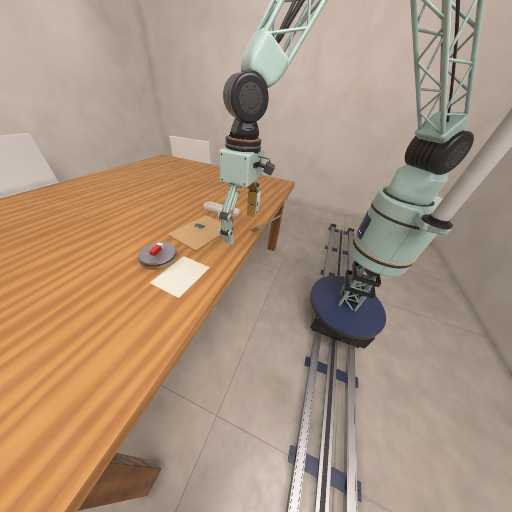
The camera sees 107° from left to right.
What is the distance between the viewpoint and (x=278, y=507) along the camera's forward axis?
30.92 inches

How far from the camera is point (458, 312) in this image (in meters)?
1.639

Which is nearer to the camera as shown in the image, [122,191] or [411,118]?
[122,191]

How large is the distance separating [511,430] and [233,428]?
5.002 feet

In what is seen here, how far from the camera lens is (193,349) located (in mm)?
1230

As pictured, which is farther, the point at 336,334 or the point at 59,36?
the point at 59,36

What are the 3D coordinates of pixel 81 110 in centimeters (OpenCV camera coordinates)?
(-198.7, -165.7, 216.1)

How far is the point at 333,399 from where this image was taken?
3.490 ft

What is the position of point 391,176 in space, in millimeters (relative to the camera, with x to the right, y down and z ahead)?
(1748, -1026, 2448)

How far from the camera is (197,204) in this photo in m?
1.217

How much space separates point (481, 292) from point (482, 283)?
82 millimetres

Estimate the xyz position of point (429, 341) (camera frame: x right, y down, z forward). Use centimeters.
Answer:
(128.9, 63.5, 141.0)

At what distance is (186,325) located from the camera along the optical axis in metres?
0.596

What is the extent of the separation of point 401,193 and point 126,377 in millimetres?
1112

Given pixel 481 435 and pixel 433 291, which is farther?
pixel 433 291

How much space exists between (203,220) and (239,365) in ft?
2.979

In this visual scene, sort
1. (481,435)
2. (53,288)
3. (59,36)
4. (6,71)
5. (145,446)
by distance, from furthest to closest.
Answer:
(59,36)
(6,71)
(481,435)
(145,446)
(53,288)

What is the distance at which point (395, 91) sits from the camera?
6.591 feet

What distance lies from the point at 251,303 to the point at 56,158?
2.657 metres

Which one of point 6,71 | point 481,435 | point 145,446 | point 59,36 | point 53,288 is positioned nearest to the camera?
point 53,288

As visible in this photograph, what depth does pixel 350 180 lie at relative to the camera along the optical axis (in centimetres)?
264.2

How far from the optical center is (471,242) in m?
1.893

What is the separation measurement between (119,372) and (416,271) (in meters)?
2.560
